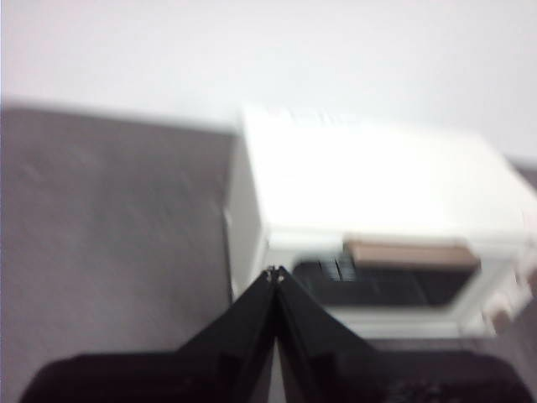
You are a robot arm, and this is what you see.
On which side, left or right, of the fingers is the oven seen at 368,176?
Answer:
Right for the oven seen at 368,176.
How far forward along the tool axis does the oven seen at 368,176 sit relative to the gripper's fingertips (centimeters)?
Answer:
Approx. 29.9 cm.
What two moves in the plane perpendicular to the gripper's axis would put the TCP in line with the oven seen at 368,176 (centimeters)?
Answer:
Go 10.2 cm right and 5.0 cm down.
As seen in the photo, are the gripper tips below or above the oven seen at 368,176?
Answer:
In the photo, the gripper tips are below the oven seen at 368,176.
